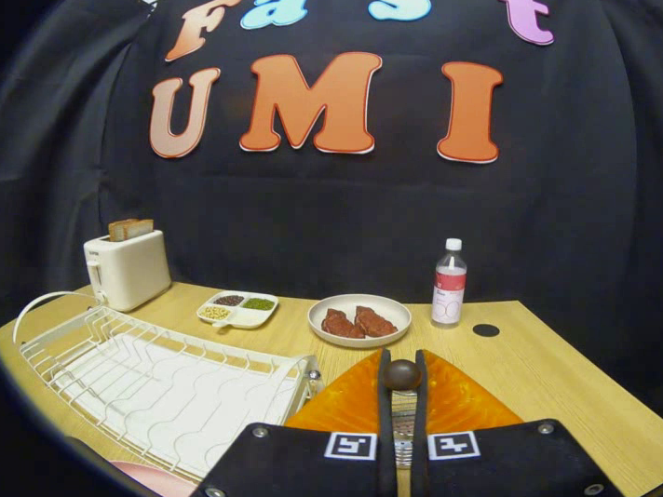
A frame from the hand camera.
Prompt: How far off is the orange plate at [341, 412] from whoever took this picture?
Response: Close to 9.5 centimetres.

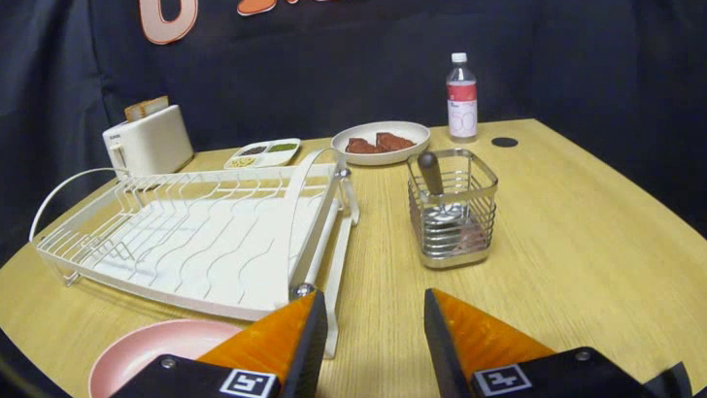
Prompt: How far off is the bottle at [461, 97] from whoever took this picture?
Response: Close to 51.8 centimetres.

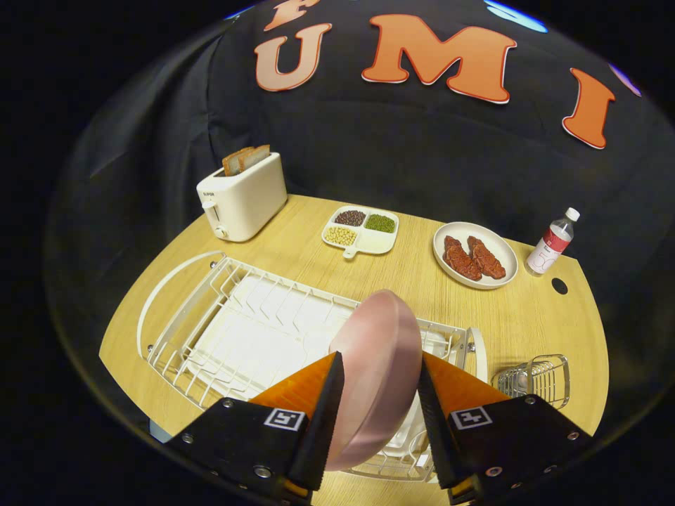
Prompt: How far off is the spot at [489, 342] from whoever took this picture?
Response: Close to 27.4 centimetres.

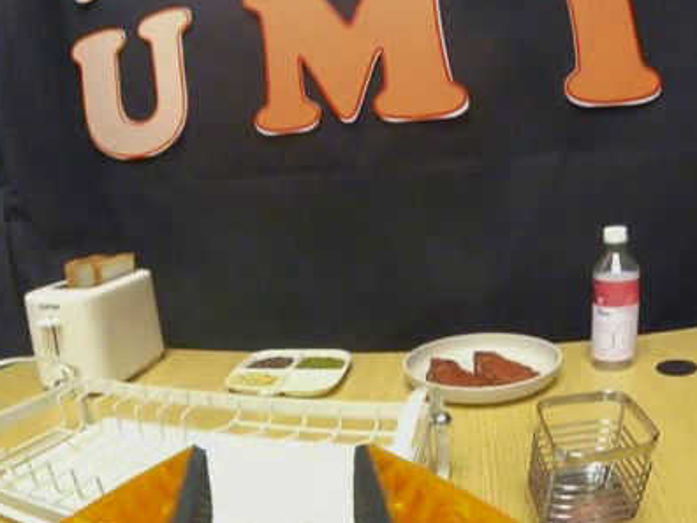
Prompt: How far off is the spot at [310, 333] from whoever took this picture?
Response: Close to 94.7 centimetres.

